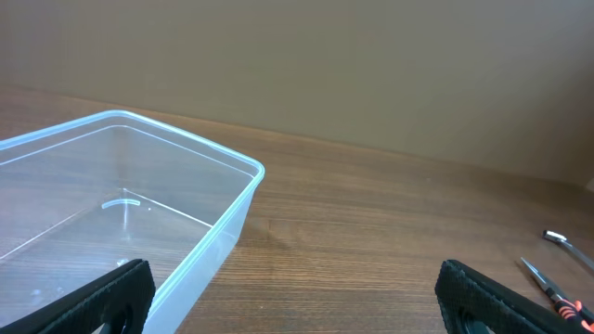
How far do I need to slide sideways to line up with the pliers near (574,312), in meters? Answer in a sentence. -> The lateral offset of the pliers near (574,312) from the gripper fingertips is 0.333 meters to the right.
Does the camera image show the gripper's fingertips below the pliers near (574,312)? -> No.
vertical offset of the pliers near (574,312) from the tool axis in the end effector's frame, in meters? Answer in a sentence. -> The up/down offset of the pliers near (574,312) from the tool axis, in the gripper's own frame, is 0.242 meters down.
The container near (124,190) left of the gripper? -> Yes
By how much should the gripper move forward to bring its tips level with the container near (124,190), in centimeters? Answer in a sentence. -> The approach depth from the fingertips to the container near (124,190) is about 24.2 centimeters.
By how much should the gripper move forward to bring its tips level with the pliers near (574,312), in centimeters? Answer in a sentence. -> Ignoring sideways offset, the pliers near (574,312) is ahead of the fingertips along the approach axis by 17.7 centimeters.
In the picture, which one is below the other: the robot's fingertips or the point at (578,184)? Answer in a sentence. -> In the picture, the robot's fingertips are below the point at (578,184).
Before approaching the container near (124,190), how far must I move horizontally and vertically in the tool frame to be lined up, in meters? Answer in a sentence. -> The alignment correction needed for the container near (124,190) in the gripper's frame is 0.208 meters to the left and 0.112 meters down.
